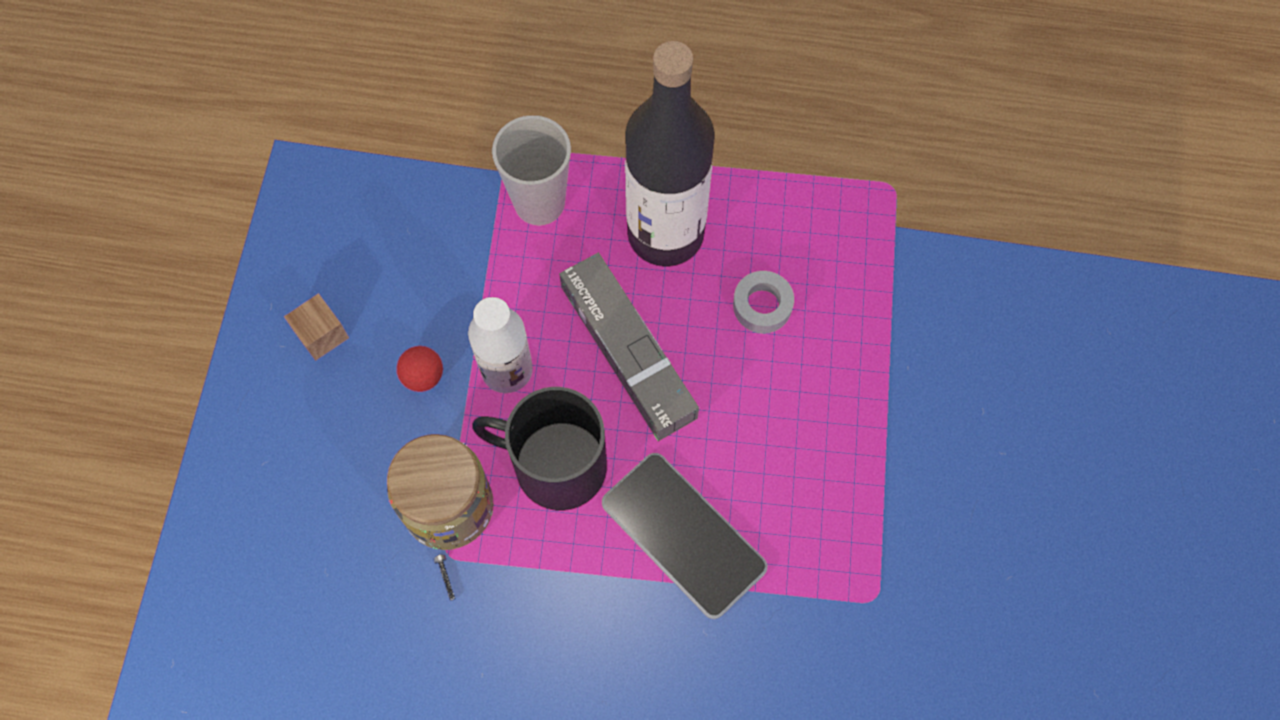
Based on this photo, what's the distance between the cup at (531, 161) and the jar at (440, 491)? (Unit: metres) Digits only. 0.35
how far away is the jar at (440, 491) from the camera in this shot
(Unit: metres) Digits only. 1.09
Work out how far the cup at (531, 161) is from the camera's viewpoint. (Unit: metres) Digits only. 1.27
